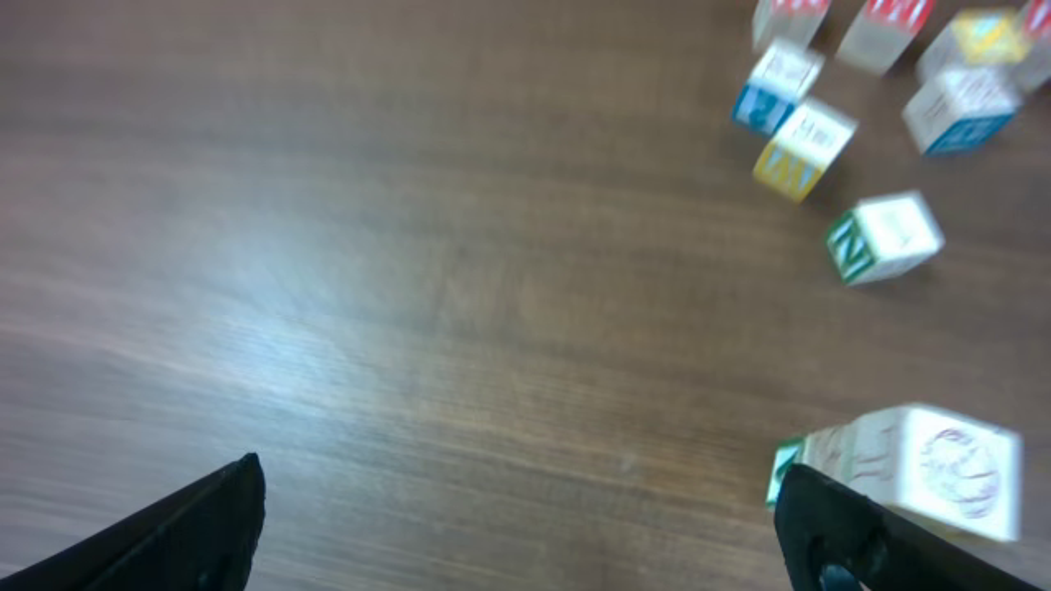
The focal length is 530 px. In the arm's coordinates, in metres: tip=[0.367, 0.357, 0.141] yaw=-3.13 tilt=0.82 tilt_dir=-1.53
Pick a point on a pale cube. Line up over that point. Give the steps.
Pale cube: pixel (964, 104)
Where the gripper would land: (531, 504)
Offset right in the image ≈ 0.224 m
Offset up in the image ≈ 0.192 m
Image right, in the arm's axes = (cos(yaw), sin(yaw)) = (cos(-3.13), sin(-3.13)) = (-1.000, -0.012)
Image up, in the arm's axes = (-sin(yaw), cos(yaw)) = (0.012, -1.000)
Move = offset right × image right + offset up × image up = 0.224 × (-1.000, -0.012) + 0.192 × (0.012, -1.000) = (-0.222, -0.195) m
New position = tip + move = (0.367, 0.357) + (-0.222, -0.195) = (0.145, 0.162) m
Distance to move = √((-0.222)² + (-0.195)²) = 0.295 m
Lined up to begin with (within 0.02 m)? 0.295 ≥ 0.02, so no
